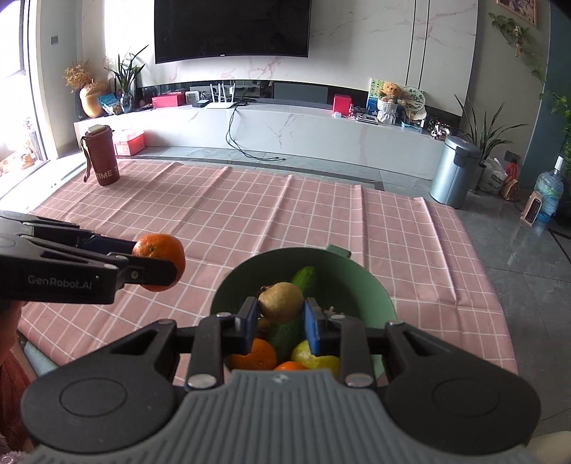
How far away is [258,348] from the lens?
0.789 ft

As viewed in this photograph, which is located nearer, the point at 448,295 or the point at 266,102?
the point at 448,295

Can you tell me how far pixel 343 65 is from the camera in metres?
1.529

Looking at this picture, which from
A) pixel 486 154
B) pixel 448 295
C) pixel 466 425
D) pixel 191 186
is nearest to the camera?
pixel 466 425

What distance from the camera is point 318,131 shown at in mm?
1652

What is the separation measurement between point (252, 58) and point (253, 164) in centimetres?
83.9

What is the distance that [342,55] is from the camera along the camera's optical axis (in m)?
1.478

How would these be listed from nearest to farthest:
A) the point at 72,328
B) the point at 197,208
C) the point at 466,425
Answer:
the point at 466,425 < the point at 72,328 < the point at 197,208

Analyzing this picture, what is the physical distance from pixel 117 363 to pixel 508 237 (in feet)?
6.082

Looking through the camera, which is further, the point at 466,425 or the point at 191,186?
the point at 191,186

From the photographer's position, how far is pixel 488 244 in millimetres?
1152

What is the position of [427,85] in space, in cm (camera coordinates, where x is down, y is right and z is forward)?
(-110.1, 103.6, 145.3)

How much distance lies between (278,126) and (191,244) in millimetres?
1458

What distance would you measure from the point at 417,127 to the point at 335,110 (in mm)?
585

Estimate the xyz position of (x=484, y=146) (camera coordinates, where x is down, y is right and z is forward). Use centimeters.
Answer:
(-65.3, 141.9, 137.8)

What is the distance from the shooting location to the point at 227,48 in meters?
1.500

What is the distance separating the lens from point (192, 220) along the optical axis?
0.505 metres

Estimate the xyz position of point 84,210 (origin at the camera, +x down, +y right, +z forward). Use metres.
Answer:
(-0.075, -0.482, 0.526)

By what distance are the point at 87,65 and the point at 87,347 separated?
2791 mm

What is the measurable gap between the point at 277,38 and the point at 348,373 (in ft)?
6.322

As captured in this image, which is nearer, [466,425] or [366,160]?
[466,425]

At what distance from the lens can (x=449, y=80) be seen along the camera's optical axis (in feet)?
4.509

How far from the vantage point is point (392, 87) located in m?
1.479
